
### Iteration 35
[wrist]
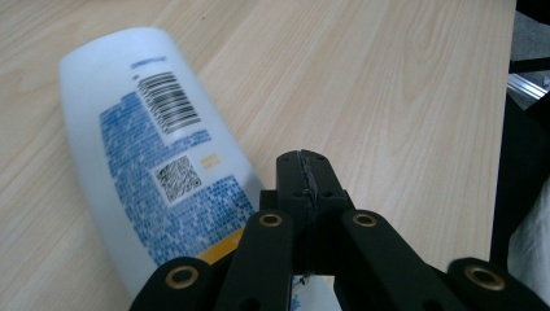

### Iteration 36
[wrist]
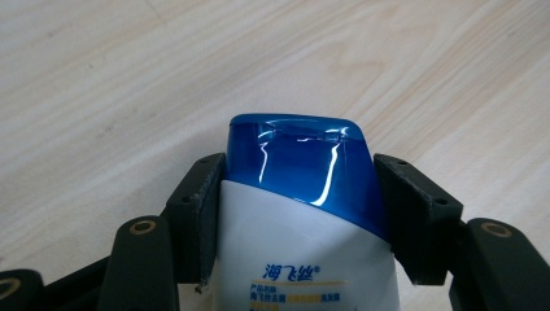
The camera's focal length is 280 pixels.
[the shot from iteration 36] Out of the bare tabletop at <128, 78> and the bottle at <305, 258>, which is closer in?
bottle
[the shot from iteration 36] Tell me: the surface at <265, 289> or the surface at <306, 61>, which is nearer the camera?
surface at <265, 289>
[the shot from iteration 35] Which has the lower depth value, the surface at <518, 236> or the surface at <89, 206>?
surface at <89, 206>
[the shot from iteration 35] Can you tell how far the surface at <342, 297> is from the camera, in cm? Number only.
7.4
